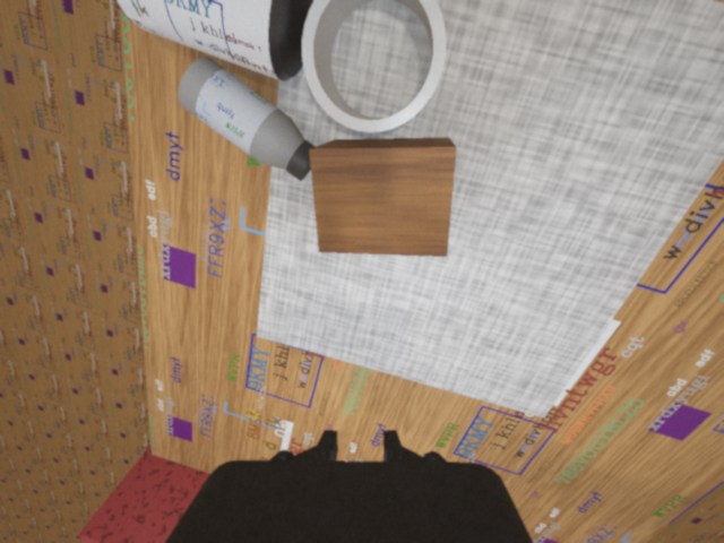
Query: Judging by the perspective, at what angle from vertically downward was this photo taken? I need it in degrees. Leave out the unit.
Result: 28
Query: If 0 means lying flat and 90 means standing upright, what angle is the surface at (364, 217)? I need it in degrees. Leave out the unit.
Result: 0
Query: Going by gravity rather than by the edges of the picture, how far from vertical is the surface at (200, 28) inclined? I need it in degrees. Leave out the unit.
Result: 50
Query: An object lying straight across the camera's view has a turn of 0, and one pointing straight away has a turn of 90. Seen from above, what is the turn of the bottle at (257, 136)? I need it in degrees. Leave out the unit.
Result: 34
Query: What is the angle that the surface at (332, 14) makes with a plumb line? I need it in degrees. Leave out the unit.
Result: 0
